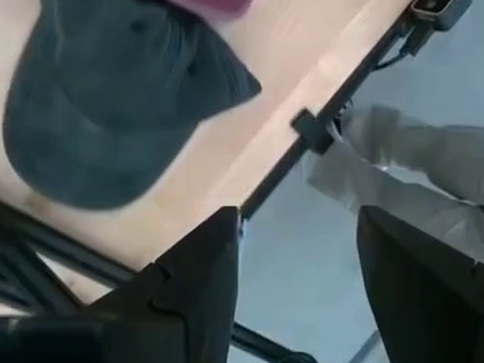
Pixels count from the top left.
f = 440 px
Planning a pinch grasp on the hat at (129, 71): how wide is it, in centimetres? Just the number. 17.1
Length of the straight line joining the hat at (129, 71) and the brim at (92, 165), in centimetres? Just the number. 8.3
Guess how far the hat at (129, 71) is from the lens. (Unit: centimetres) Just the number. 32.5
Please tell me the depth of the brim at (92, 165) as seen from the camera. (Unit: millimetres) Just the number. 349
